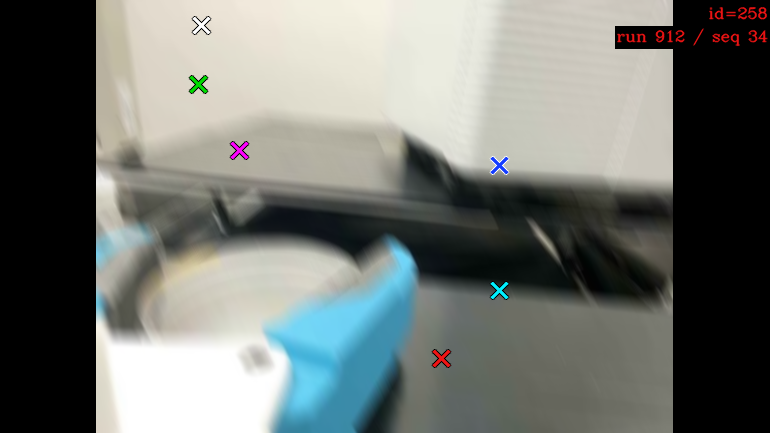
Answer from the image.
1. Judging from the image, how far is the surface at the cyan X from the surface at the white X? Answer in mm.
975 mm
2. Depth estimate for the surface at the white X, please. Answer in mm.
928 mm
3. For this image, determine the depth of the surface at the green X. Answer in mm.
973 mm
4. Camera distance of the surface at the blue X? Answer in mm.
317 mm
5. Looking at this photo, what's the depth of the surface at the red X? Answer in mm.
169 mm
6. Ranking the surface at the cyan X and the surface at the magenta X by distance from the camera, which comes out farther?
the surface at the magenta X
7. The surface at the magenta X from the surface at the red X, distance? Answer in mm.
441 mm
